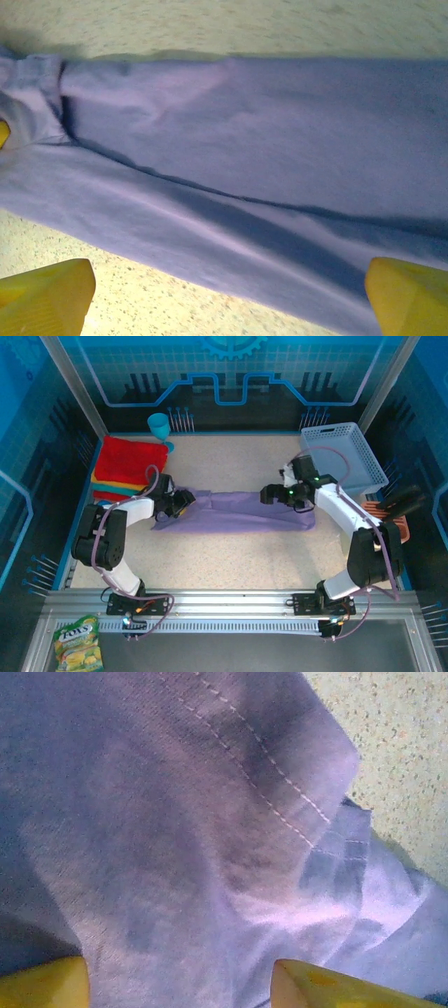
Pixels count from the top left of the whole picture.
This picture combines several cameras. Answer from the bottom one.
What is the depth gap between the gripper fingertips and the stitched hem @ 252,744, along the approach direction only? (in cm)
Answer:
4.9 cm.
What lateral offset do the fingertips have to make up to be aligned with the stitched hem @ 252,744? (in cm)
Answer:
Right: 2.2 cm.
